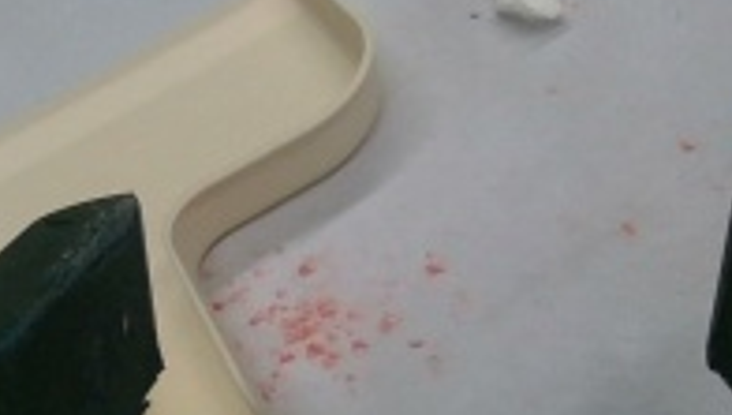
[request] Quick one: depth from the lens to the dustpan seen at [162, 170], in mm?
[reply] 244 mm
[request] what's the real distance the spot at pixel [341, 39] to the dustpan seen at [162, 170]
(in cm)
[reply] 6.6 cm
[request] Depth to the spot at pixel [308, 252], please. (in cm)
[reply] 20.7 cm
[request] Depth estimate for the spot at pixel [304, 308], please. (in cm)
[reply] 19.6 cm
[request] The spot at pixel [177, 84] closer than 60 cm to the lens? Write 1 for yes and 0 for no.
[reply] 1
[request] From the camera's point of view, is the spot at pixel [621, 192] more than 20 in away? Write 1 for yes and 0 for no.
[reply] 0
